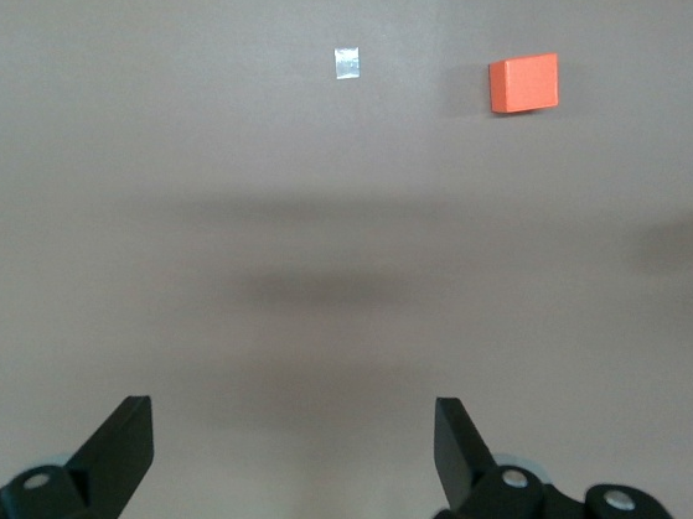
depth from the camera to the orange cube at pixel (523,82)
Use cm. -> 45.9 centimeters
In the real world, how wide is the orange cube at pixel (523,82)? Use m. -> 0.062 meters
